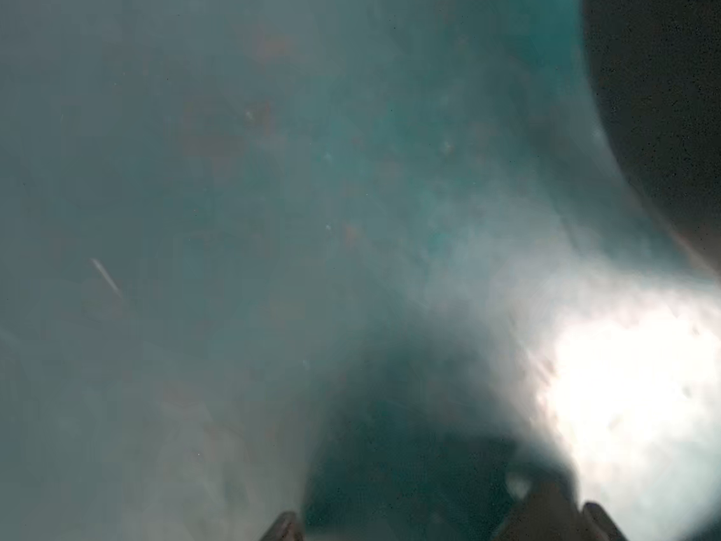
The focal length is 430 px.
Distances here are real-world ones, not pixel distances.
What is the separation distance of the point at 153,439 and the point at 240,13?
0.087 m

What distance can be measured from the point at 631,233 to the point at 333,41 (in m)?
0.072

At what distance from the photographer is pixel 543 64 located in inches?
3.35

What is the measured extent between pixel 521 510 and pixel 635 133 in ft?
0.262

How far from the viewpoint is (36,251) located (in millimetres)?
104

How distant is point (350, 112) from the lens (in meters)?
0.092

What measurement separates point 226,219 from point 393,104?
0.042 m

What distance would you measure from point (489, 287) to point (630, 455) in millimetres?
48

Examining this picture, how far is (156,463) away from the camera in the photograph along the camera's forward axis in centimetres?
10.3

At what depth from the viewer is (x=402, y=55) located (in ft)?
0.294

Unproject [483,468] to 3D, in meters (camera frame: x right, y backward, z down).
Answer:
(0.028, -0.091, 0.042)

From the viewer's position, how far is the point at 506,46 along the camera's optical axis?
86 millimetres

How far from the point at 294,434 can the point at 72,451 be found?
0.051 m

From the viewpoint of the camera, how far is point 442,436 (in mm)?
92

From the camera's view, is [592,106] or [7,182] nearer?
[592,106]

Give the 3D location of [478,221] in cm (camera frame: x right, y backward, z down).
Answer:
(2.6, -8.9, -0.9)

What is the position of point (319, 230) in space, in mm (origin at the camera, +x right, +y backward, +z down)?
(-8, -94, -8)

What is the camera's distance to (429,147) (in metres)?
0.090

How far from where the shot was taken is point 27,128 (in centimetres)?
10.3
